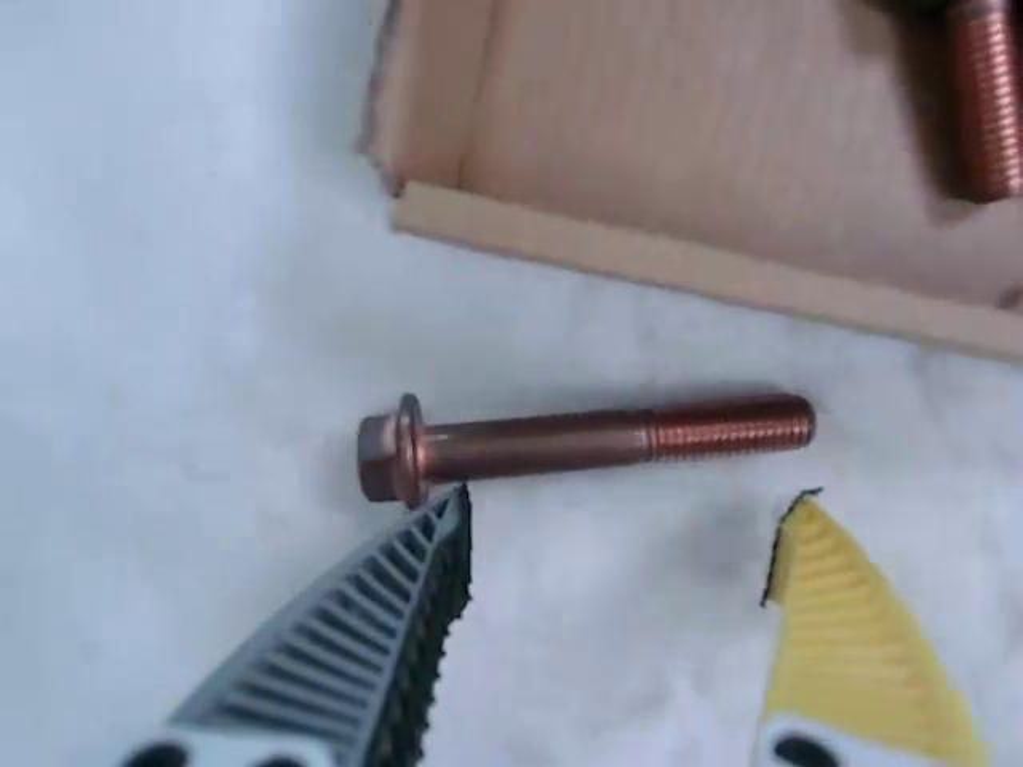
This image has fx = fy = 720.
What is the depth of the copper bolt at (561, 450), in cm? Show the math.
True size ≈ 9.6 cm
Opposite edges: (357, 451), (793, 449)
Size in the image = √((793 − 357)² + (451 − 449)²) = 436 px
Depth = focal length × true size / size in the image = 720 × 9.6 / 436 = 15.9 cm
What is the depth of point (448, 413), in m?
0.156
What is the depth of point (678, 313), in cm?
16.4
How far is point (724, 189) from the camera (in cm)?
16.1
